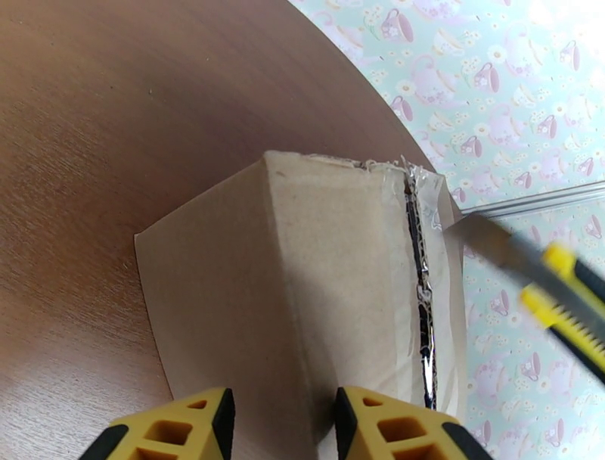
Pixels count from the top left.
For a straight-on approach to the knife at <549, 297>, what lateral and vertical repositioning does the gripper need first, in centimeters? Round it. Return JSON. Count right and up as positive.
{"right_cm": 9, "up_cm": 3}
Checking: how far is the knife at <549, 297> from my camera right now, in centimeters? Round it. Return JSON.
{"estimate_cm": 8}
